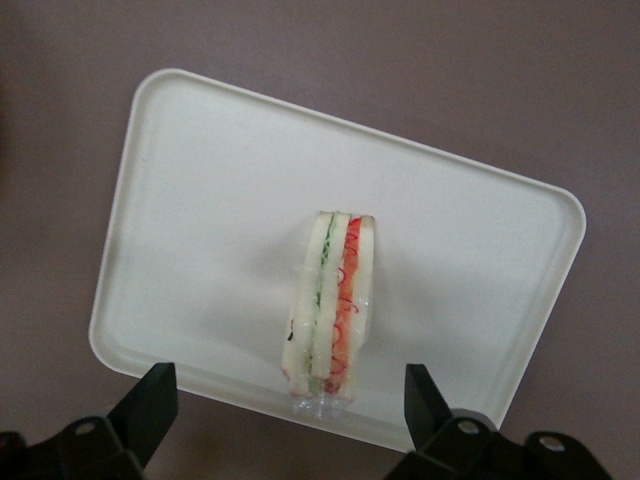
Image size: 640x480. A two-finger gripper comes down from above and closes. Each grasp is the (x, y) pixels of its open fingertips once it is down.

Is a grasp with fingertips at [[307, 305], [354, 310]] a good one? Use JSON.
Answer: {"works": false, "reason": "too_narrow"}

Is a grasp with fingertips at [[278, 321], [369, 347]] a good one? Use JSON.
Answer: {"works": true}

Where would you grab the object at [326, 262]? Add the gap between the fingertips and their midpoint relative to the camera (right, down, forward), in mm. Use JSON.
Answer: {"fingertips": [[281, 298], [380, 316]], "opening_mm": 80, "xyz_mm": [7, 50, 310]}

